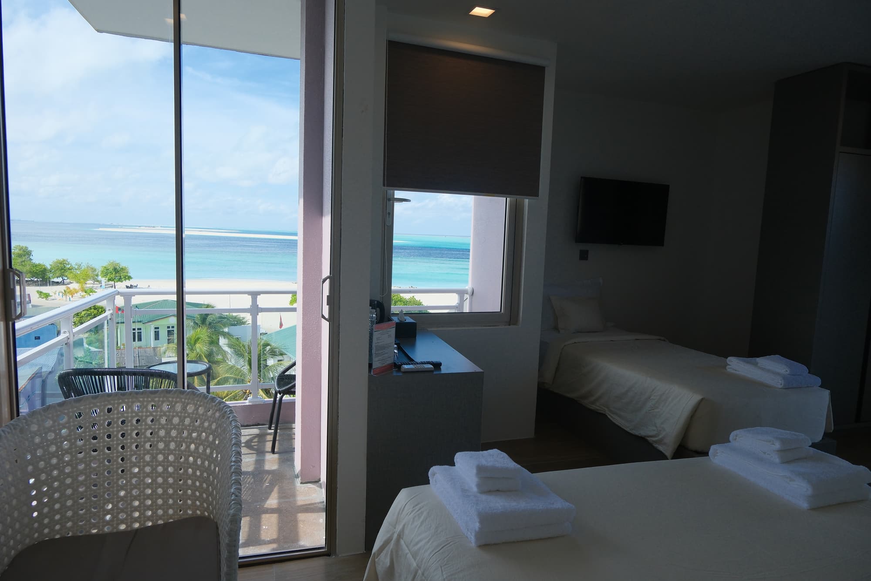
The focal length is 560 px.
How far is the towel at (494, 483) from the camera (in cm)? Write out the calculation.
Edge pixels: (467, 482), (520, 482)
Actual size: about 14.8 cm
Apparent size = 520 - 467 = 53 px
Distance from the camera = focal length * actual size / apparent size = 560 * 14.8 / 53 = 156.4 cm
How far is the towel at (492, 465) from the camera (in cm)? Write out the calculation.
Edge pixels: (454, 465), (520, 466)
Actual size: about 18.2 cm
Apparent size = sqrt((520 - 454)^2 + (466 - 465)^2) = 66 px
Distance from the camera = focal length * actual size / apparent size = 560 * 18.2 / 66 = 154.4 cm
